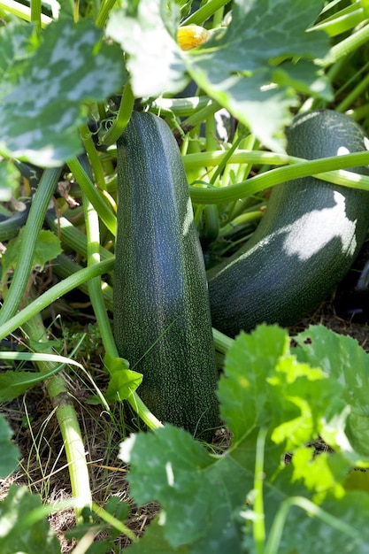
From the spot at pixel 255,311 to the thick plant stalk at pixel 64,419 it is 254 mm.
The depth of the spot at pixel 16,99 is 677 mm.
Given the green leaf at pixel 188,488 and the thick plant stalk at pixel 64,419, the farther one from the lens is the thick plant stalk.
